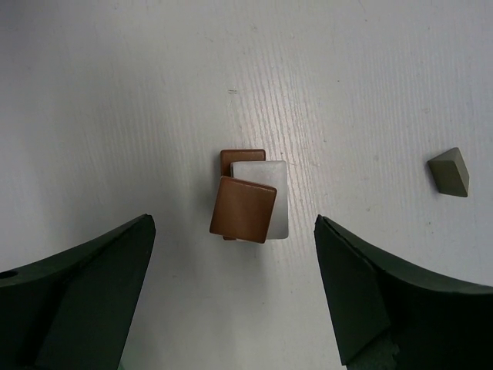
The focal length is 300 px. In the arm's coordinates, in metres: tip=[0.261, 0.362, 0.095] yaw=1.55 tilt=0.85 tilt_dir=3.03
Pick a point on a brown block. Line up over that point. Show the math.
Brown block: pixel (243, 207)
Spot straight below the gripper: (233, 221)
Gap right in the picture ≈ 0.006 m
Gap up in the picture ≈ 0.007 m
Picture right, in the arm's axes = (cos(yaw), sin(yaw)) = (cos(1.55), sin(1.55)) = (0.021, 1.000)
Picture up, in the arm's axes = (-sin(yaw), cos(yaw)) = (-1.000, 0.021)
Move = gap right × picture right + gap up × picture up = 0.006 × (0.021, 1.000) + 0.007 × (-1.000, 0.021) = (-0.007, 0.006) m
Goal = tip + move = (0.261, 0.362) + (-0.007, 0.006) = (0.254, 0.368) m
Distance to move = √((-0.007)² + 0.006²) = 0.009 m
Lined up to begin with (within 0.02 m)? 0.009 < 0.02, so yes
